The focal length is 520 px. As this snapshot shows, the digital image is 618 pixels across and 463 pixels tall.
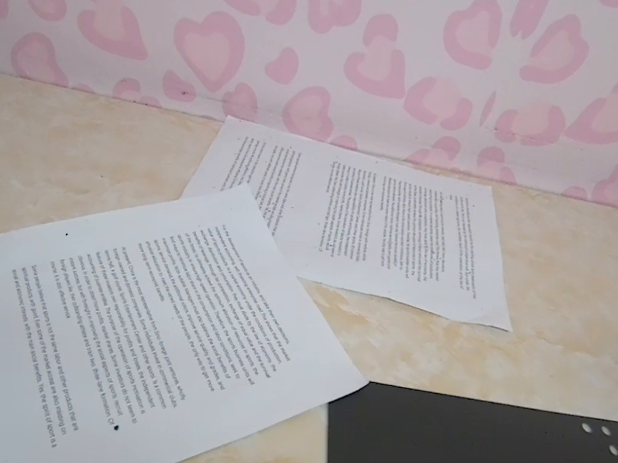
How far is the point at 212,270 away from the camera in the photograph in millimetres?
400

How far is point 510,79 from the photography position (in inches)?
22.72

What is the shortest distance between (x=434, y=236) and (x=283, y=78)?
9.14 inches

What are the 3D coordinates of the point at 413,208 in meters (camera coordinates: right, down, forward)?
(0.103, -0.019, 0.524)

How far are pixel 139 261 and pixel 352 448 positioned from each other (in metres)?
0.206

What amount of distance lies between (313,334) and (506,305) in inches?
7.05

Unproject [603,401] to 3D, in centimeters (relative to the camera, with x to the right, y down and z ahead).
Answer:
(22.1, 12.0, 37.6)

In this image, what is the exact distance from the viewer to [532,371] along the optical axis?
386 millimetres

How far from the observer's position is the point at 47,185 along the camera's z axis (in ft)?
1.446

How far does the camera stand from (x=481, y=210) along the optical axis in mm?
543

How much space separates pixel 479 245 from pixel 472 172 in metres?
0.159

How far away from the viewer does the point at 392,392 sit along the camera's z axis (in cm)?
34.4

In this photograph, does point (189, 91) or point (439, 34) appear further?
point (189, 91)

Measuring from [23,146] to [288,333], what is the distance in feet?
0.969

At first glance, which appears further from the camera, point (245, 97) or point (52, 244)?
point (245, 97)

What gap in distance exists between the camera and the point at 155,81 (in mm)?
596

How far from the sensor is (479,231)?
513 millimetres

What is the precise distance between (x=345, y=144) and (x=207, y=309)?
313 millimetres

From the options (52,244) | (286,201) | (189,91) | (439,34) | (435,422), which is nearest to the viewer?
(435,422)

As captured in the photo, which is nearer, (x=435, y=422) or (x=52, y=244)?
(x=435, y=422)

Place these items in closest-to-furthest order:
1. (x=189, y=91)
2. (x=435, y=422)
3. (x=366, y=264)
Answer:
(x=435, y=422)
(x=366, y=264)
(x=189, y=91)

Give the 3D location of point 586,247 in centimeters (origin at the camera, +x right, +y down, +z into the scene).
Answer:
(28.1, 1.8, 53.3)

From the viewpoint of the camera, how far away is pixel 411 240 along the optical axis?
482 mm
